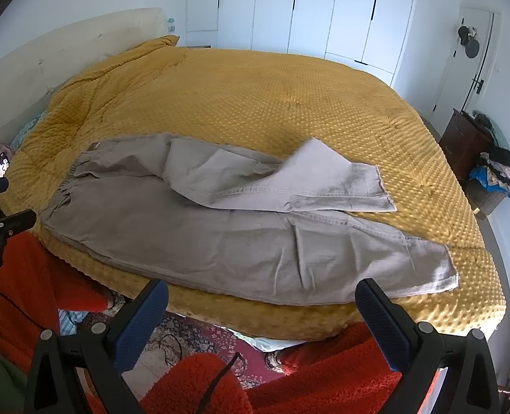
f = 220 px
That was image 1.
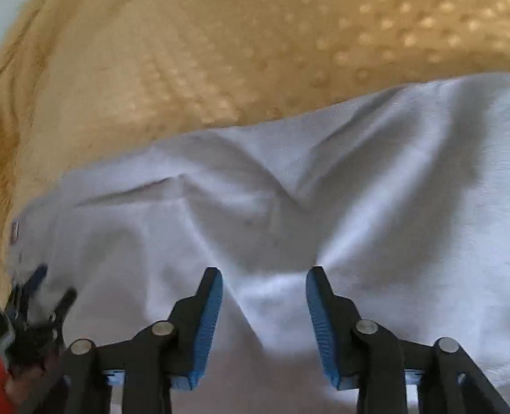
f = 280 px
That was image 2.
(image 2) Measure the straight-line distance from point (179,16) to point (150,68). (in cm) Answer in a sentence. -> The straight-line distance between point (179,16) and point (150,68) is 7 centimeters.
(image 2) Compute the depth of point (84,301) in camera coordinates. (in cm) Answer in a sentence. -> The depth at point (84,301) is 21 centimeters.
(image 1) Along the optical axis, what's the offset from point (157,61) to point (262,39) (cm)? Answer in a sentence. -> The distance from the camera to point (262,39) exceeds that to point (157,61) by 82 centimeters.
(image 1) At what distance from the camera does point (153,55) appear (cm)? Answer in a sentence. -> The range from the camera to point (153,55) is 116 centimeters.
